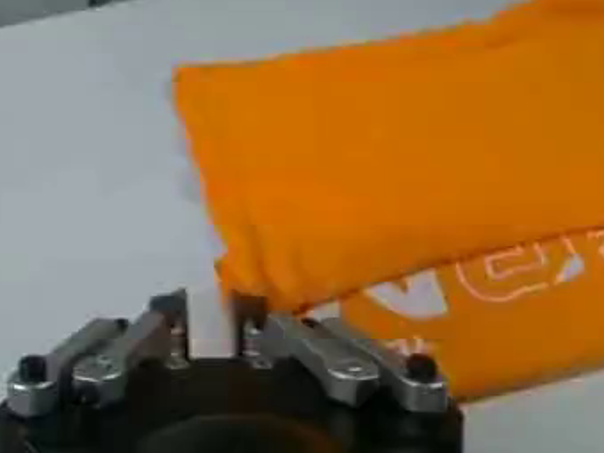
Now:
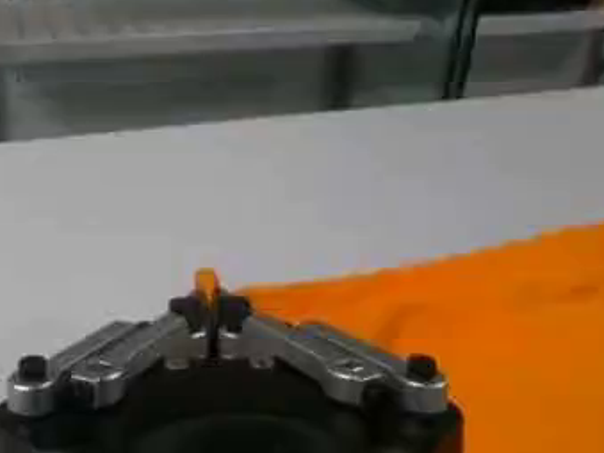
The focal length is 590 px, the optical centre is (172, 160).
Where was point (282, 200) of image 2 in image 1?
[305, 15]
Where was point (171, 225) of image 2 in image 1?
[225, 37]
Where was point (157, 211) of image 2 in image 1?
[216, 31]
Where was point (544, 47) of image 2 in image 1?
out of view
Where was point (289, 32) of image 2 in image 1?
out of view
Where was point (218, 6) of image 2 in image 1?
out of view
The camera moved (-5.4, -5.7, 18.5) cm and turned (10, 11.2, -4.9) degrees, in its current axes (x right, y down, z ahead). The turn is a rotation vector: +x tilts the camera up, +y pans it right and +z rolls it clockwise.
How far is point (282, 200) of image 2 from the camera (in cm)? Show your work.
Same point in image 1: (305, 15)
Lens distortion: small
Corrected for the turn = (305, 15) rotated by (-10, -11.2, 4.9) degrees = (192, 130)
Parallax in x = 192 - 282 = -90 px
Pixels from centre = 192 - 172 = 20 px
Depth = (focal length * move right - pixels from centre * move ahead) / parallax = (590 * (-5.4) - 20 * 18.5) / (-90) = (-3186 - 370) / (-90) = -3556 / (-90) = 39.5 cm
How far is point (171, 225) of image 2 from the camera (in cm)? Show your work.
Same point in image 1: (225, 37)
Lens distortion: small
Corrected for the turn = (225, 37) rotated by (-10, -11.2, 4.9) degrees = (115, 142)
Parallax in y = 142 - 225 = -83 px
Pixels from centre = 142 - 160 = -18 px
Depth = (focal length * move down - pixels from centre * move ahead) / parallax = (590 * (-5.7) - (-18) * 18.5) / (-83) = (-3363 - (-333)) / (-83) = -3030 / (-83) = 36.5 cm
